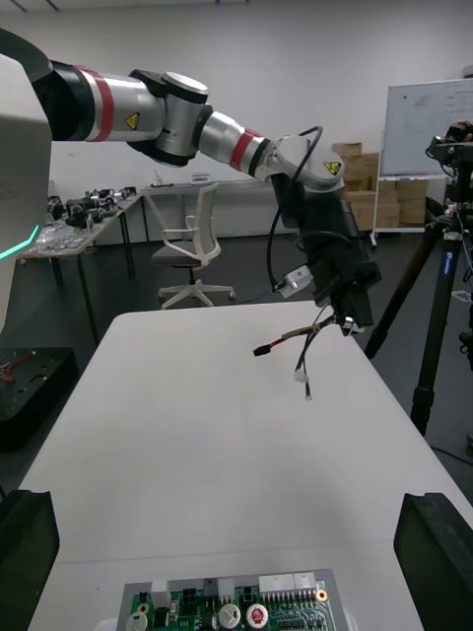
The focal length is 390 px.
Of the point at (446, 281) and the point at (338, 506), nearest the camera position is the point at (338, 506).
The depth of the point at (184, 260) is 2934 mm.
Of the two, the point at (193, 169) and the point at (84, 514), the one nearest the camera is the point at (84, 514).
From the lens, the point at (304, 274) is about 572 mm away.
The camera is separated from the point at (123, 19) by 4315 mm.
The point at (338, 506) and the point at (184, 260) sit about 2504 mm from each other.
